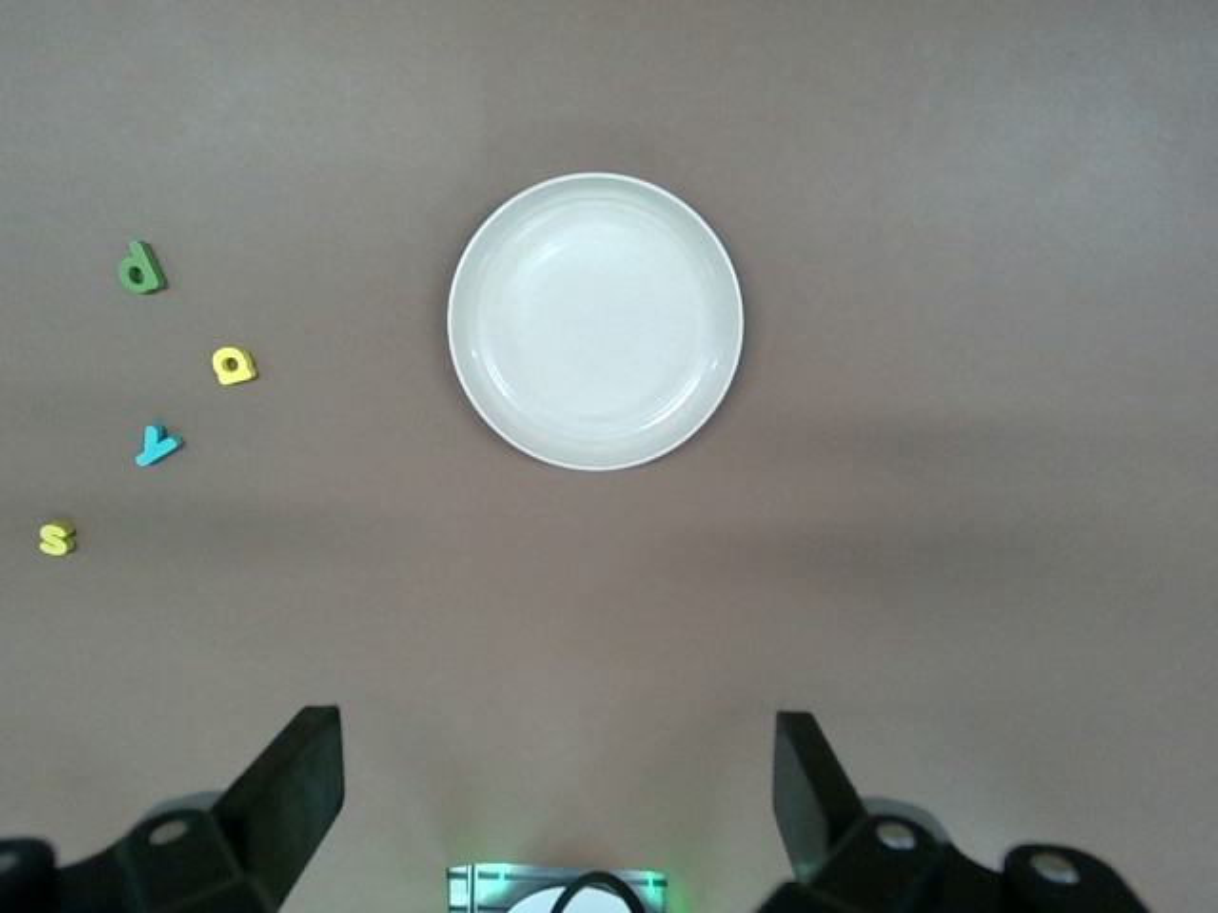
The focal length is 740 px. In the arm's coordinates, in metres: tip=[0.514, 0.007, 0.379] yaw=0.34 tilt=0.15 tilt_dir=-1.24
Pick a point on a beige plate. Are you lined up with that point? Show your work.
Beige plate: at (596, 320)
Where the gripper would land: (594, 405)
Gap right in the image ≈ 0.003 m
Gap up in the image ≈ 0.060 m
Image right, in the arm's axes = (cos(yaw), sin(yaw)) = (cos(0.34), sin(0.34)) = (0.943, 0.333)
Image up, in the arm's axes = (-sin(yaw), cos(yaw)) = (-0.333, 0.943)
Move = gap right * image right + gap up * image up = 0.003 * (0.943, 0.333) + 0.060 * (-0.333, 0.943) = (-0.017, 0.058) m
Target = tip + move = (0.514, 0.007) + (-0.017, 0.058) = (0.497, 0.065) m
Distance to move = sqrt((-0.017)^2 + 0.058^2) = 0.060 m
Lined up (within 0.02 m)? 0.060 >= 0.02, so no
